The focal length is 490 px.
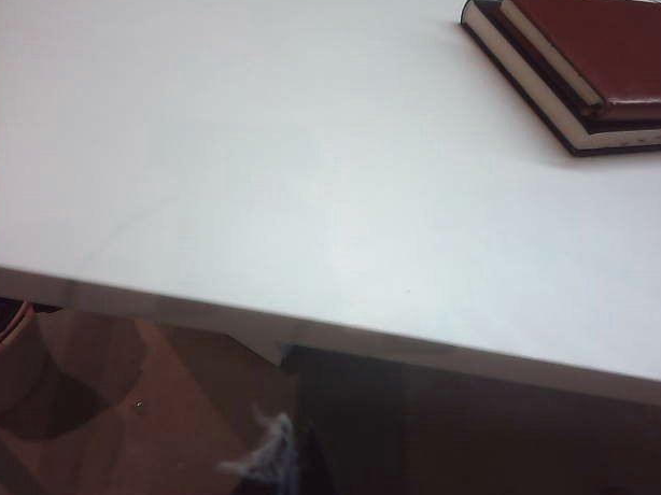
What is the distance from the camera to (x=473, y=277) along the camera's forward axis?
25.2 cm

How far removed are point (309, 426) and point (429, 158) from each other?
74.0 centimetres

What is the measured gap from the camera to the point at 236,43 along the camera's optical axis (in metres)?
0.337

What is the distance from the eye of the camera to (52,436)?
2.733ft

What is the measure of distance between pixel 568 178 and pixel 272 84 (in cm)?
20.6

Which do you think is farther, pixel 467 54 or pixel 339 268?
pixel 467 54

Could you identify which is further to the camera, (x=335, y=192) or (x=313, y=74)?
(x=313, y=74)

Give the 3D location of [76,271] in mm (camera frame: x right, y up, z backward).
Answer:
(-105, -10, -206)

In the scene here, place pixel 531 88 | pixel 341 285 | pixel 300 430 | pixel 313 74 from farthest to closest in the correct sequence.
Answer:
pixel 300 430 → pixel 531 88 → pixel 313 74 → pixel 341 285

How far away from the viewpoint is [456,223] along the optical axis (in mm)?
275

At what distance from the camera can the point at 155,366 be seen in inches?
36.76

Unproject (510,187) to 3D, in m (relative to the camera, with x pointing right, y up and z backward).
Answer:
(0.114, 0.038, -0.306)

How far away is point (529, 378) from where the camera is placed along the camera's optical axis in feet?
0.772

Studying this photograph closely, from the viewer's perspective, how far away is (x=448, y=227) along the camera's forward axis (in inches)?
10.65

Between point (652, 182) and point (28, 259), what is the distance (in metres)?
0.385

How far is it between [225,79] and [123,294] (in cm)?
16.3

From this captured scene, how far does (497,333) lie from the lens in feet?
0.764

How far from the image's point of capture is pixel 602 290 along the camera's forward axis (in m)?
0.267

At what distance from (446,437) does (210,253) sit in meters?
0.875

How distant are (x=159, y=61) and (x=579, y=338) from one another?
28.6cm

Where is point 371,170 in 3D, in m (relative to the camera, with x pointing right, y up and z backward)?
(0.024, 0.045, -0.287)

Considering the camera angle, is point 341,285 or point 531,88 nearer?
point 341,285

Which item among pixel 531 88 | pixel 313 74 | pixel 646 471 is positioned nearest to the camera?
pixel 313 74
